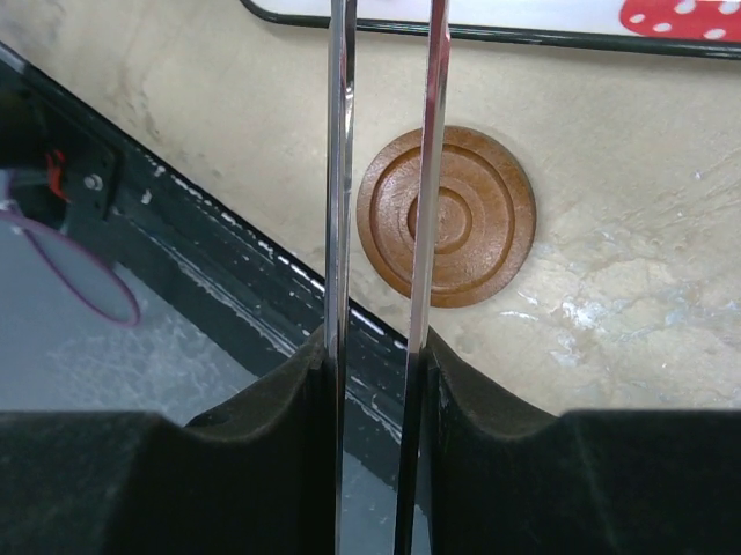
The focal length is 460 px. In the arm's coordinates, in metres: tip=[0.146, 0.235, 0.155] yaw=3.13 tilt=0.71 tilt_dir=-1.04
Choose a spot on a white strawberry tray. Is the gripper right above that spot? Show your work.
White strawberry tray: pixel (711, 22)
Going straight down, the gripper lands at: (471, 247)
Error right in the picture ≈ 0.100 m
Error up in the picture ≈ 0.109 m
Picture right, in the arm's axes = (cos(yaw), sin(yaw)) = (cos(3.13), sin(3.13)) = (-1.000, 0.012)
Picture up, in the arm's axes = (-sin(yaw), cos(yaw)) = (-0.012, -1.000)
Move = error right · picture right + error up · picture up = 0.100 · (-1.000, 0.012) + 0.109 · (-0.012, -1.000) = (-0.101, -0.108) m
New position = tip + move = (0.146, 0.235) + (-0.101, -0.108) = (0.045, 0.127) m
Distance to move = √((-0.101)² + (-0.108)²) = 0.148 m
Lined up (within 0.02 m)? 0.148 ≥ 0.02, so no
